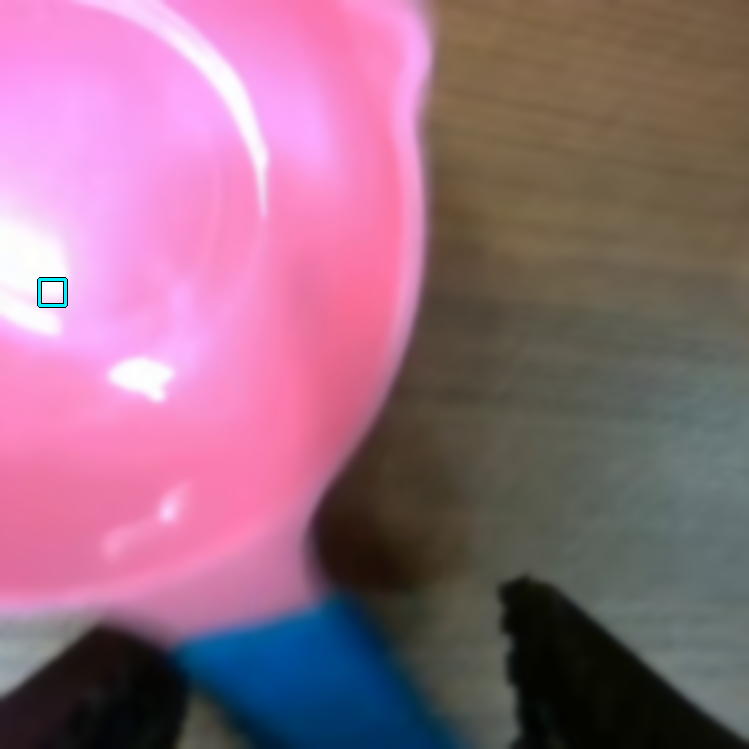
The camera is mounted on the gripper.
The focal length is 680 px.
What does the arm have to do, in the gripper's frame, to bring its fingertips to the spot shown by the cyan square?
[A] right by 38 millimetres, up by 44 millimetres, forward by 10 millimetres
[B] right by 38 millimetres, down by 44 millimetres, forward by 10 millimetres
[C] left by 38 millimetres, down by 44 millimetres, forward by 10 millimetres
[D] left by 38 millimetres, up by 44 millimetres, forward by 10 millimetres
D
